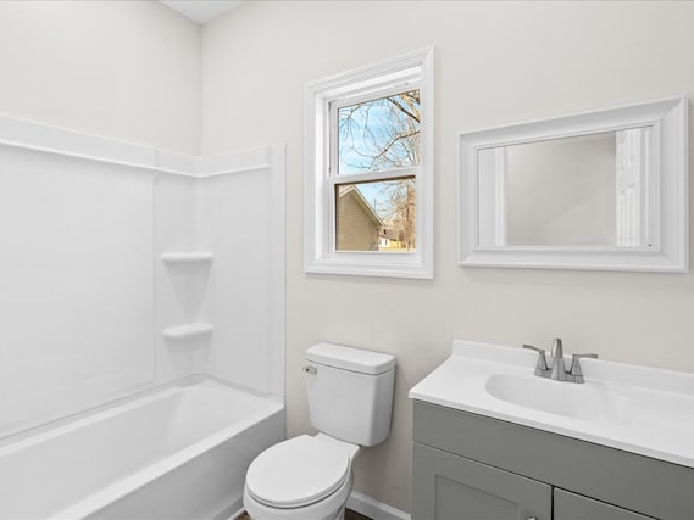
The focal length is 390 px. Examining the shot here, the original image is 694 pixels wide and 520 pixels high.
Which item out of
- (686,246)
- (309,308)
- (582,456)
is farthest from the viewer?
(309,308)

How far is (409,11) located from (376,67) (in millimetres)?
269

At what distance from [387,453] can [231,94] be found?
2.26 meters

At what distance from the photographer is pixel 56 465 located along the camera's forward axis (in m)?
1.77

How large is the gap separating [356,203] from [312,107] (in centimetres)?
56

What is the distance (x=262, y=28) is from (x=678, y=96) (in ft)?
6.69

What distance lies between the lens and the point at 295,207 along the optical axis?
85.0 inches

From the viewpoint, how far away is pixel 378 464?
1.90 metres

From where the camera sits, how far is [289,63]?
2171 mm

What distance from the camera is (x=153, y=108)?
2318 mm

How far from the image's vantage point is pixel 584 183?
4.68 ft

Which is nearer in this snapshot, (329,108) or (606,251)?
(606,251)

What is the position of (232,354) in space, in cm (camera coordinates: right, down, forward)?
(-72, 60, 243)

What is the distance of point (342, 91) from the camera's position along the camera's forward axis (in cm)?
203

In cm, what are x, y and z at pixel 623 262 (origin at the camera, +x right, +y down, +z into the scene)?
(94, 1, 135)

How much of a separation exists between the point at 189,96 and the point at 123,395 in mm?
1885

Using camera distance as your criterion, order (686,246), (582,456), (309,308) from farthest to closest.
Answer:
1. (309,308)
2. (686,246)
3. (582,456)

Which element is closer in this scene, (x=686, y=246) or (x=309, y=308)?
(x=686, y=246)

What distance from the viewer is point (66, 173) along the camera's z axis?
74.0 inches

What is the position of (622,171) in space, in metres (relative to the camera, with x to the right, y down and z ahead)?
(0.95, -0.31, 1.36)

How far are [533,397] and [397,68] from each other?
59.2 inches

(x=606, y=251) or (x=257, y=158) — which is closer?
(x=606, y=251)

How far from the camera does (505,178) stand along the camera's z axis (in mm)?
1564
